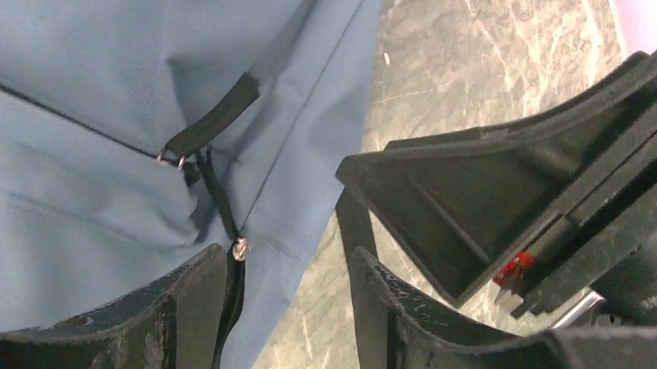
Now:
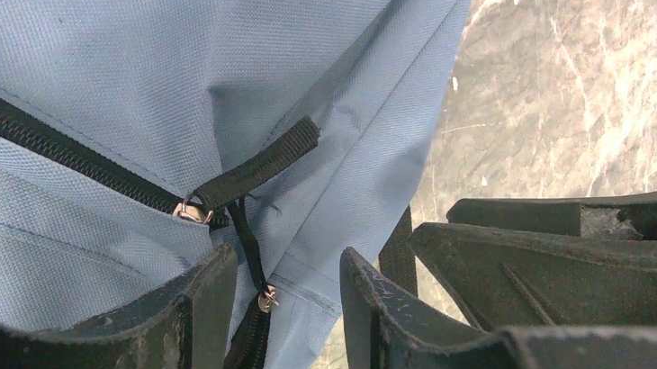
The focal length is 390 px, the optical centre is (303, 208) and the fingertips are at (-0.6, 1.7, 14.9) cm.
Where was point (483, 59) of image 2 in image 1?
[409, 36]
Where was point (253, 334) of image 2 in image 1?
[231, 282]
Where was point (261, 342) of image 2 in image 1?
[239, 289]
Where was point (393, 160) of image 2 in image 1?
[334, 118]
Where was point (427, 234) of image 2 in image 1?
[350, 164]
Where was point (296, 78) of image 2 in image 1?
[241, 54]
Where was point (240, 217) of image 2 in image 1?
[209, 171]
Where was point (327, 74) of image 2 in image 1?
[267, 52]
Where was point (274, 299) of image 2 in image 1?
[246, 248]
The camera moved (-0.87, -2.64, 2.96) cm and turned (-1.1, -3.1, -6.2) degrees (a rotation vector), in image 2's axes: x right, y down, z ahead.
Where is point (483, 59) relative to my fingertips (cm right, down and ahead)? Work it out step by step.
Match in image 1: (409, 36)
Lens distortion: small
Corrected for the turn = (409, 36) rotated by (1.1, 3.1, 6.2) degrees = (452, 38)
Parallax in x = 452 - 483 = -31 px
Pixels from centre = 452 - 303 = 149 px
Depth = (focal length * move right - pixels from centre * move ahead) / parallax = (390 * (-0.87) - 149 * 2.96) / (-31) = (-339.3 - 441.04) / (-31) = -780.34 / (-31) = 25.2 cm
Right of the camera: about 11.8 cm
Down from the camera: about -9.7 cm
From the fingertips = (right, down, depth) - fingertips = (11.8, -9.7, 25.2) - (-0.6, 1.7, 14.9) = (12.4, -11.4, 10.3) cm
Would the fingertips close on that exact spot? no
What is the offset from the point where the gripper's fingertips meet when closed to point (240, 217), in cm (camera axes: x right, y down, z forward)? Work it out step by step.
Match in image 1: (209, 171)
Lens distortion: small
Corrected for the turn = (209, 171) rotated by (1.1, 3.1, 6.2) degrees = (236, 155)
Parallax in y = 155 - 217 = -62 px
Pixels from centre = 155 - 208 = -53 px
Depth = (focal length * move down - pixels from centre * move ahead) / parallax = (390 * (-2.64) - (-53) * 2.96) / (-62) = (-1029.6 - (-156.88)) / (-62) = -872.72 / (-62) = 14.1 cm
Right of the camera = (x - centre x) * depth / focal length = (240 - 303) * 14.1 / 390 = -2.3 cm
Down from the camera = (y - centre y) * depth / focal length = (217 - 208) * 14.1 / 390 = 0.3 cm
From the fingertips = (right, down, depth) - fingertips = (-2.3, 0.3, 14.1) - (-0.6, 1.7, 14.9) = (-1.7, -1.4, -0.8) cm
Would the fingertips close on that exact spot? maybe
